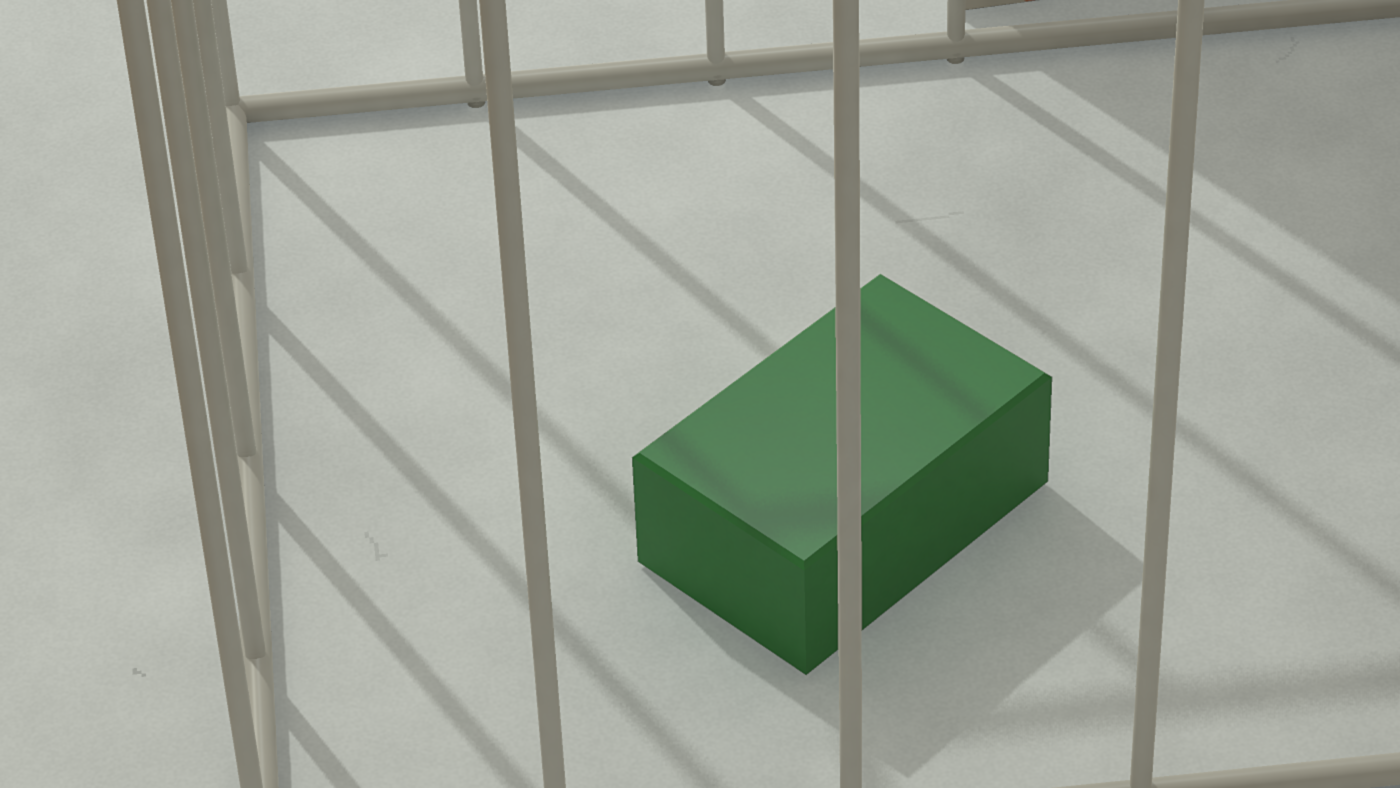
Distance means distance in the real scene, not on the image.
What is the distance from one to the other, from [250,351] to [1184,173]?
221 millimetres

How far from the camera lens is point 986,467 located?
0.693m

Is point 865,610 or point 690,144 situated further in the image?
point 690,144

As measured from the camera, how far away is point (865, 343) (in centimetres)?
70.1

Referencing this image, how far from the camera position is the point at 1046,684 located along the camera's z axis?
68.0cm

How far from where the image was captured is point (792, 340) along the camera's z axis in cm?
70.2

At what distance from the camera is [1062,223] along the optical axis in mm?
762

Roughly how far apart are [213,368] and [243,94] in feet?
0.549

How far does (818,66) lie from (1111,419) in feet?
0.347

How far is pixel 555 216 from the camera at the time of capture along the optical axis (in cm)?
76.7

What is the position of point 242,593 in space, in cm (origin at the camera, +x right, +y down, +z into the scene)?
(-7.3, 3.2, 67.0)

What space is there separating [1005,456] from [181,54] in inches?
5.95

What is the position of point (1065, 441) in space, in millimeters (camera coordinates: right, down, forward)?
(62, 8, 720)

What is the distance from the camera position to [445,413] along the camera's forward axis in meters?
0.730

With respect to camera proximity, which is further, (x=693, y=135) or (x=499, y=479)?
(x=693, y=135)

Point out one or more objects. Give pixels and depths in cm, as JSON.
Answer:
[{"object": "block", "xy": [775, 472], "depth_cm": 68.0}]

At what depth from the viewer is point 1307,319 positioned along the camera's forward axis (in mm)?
741

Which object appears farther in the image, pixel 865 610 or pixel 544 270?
pixel 544 270
